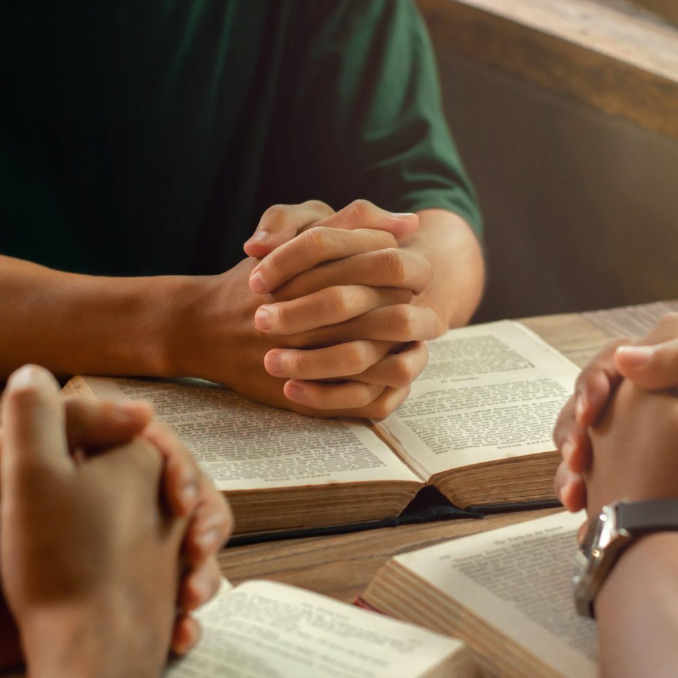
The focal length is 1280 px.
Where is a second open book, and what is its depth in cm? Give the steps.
Position in the image: (386, 459)
Edge pixels: (64, 390), (556, 414)
Span in the image = √((556 − 64)² + (414 − 390)²) = 493 px
True span ≈ 22.9 cm
Distance = focal length × true span / span in the image = 1280 × 22.9 / 493 = 59.5 cm
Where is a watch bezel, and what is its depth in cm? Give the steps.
Position in the image: (596, 557)
Edge pixels: (579, 613), (618, 500)
Span in the image = √((618 − 579)² + (613 − 500)²) = 120 px
True span ≈ 4.4 cm
Distance = focal length × true span / span in the image = 1280 × 4.4 / 120 = 46.9 cm
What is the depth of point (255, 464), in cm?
56.1
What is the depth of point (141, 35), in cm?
83.2
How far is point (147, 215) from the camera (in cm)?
86.5
